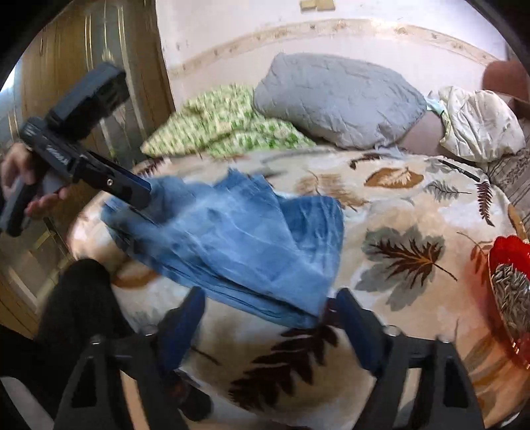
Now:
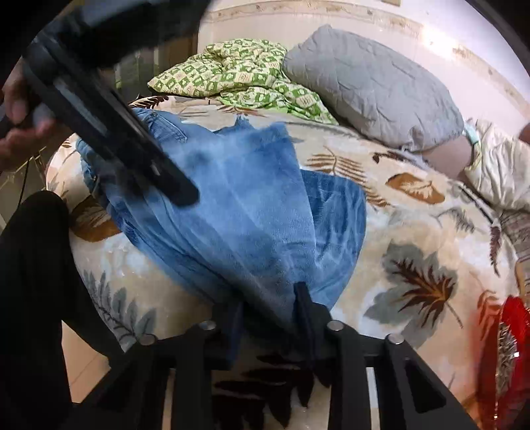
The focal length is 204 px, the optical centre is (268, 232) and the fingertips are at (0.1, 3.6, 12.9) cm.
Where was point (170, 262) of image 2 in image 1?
[206, 285]
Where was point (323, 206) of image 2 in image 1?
[308, 221]
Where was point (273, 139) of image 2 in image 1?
[255, 185]
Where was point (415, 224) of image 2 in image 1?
[386, 211]
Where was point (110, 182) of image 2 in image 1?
[146, 241]
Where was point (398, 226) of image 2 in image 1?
[372, 217]
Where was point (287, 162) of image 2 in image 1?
[271, 199]
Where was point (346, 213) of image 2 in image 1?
[326, 221]
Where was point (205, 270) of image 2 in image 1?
[236, 286]
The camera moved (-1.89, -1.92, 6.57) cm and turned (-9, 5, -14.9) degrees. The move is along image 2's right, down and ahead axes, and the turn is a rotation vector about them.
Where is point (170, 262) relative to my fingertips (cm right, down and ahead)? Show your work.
Match in image 1: (206, 285)
Lens distortion: small
Without the rotation = (206, 285) rotated by (9, -5, 14.9) degrees = (180, 233)
Parallax in y = 233 - 262 = -29 px
Pixels from centre = 233 - 232 = 1 px
Depth = (focal length * move down - pixels from centre * move ahead) / parallax = (204 * (-1.92) - 1 * 6.57) / (-29) = (-391.68 - 6.57) / (-29) = -398.25 / (-29) = 13.7 cm
Right of the camera: about -7.1 cm
Down from the camera: about 2.2 cm
From the fingertips = (right, down, depth) - fingertips = (-7.1, 2.2, 13.7) - (0.1, 3.6, 12.9) = (-7.2, -1.4, 0.8) cm
Between the fingers? no
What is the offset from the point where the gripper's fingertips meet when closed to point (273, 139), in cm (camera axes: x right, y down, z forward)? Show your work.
Match in image 1: (255, 185)
Lens distortion: small
Without the rotation = (255, 185) rotated by (9, -5, 14.9) degrees = (254, 145)
Parallax in x = 254 - 273 = -19 px
Pixels from centre = 254 - 268 = -14 px
Depth = (focal length * move right - pixels from centre * move ahead) / parallax = (204 * (-1.89) - (-14) * 6.57) / (-19) = (-385.56 - (-91.98)) / (-19) = -293.58 / (-19) = 15.5 cm
Right of the camera: about 0.4 cm
Down from the camera: about -7.6 cm
From the fingertips = (right, down, depth) - fingertips = (0.4, -7.6, 15.5) - (0.1, 3.6, 12.9) = (0.3, -11.2, 2.6) cm
Between the fingers? no
